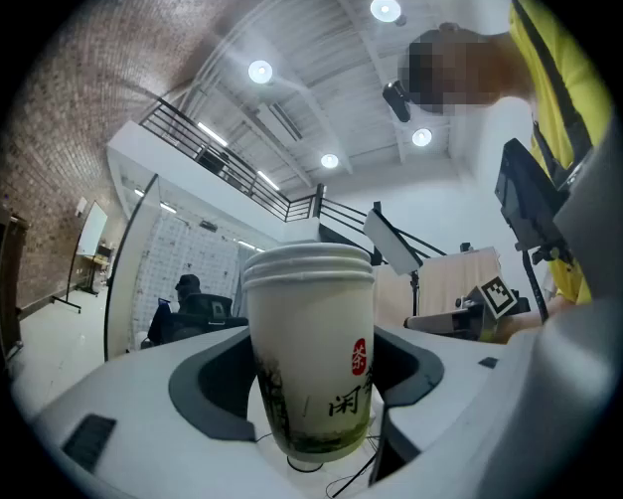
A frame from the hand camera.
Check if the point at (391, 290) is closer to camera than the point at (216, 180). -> yes
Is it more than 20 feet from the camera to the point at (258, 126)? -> no
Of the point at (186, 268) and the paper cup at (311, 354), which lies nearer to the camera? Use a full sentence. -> Checking the point at (186, 268) against the paper cup at (311, 354), the one with less depth is the paper cup at (311, 354).
